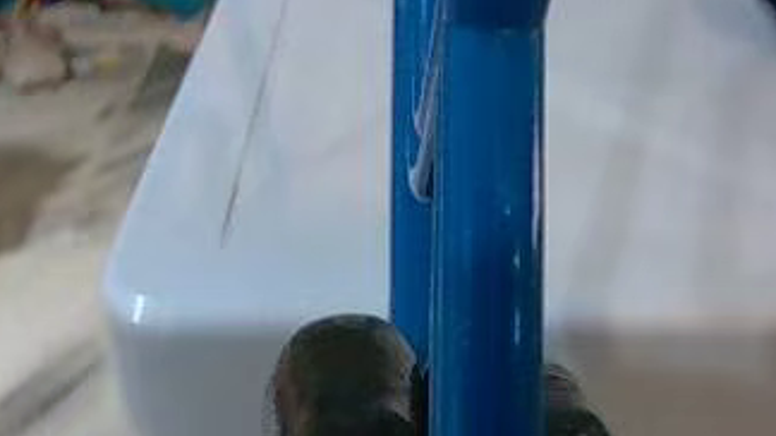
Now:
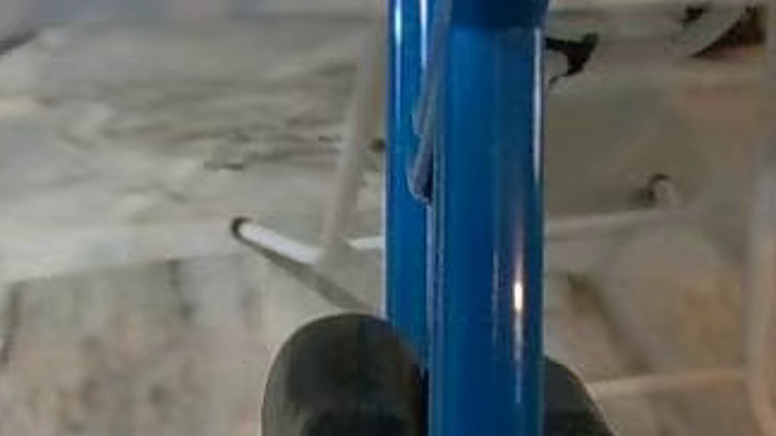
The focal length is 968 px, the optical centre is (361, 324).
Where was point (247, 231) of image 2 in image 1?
hidden
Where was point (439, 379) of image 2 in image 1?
on the gripper
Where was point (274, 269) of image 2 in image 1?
out of view
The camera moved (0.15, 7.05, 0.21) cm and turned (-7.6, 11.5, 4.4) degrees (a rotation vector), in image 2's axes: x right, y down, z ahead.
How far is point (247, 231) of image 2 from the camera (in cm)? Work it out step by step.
In image 1: hidden, so can't triangulate
Estimated depth ≈ 114.6 cm
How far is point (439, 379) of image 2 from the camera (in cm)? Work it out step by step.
In image 1: it moves with the camera, so can't triangulate
Estimated depth ≈ 6.0 cm
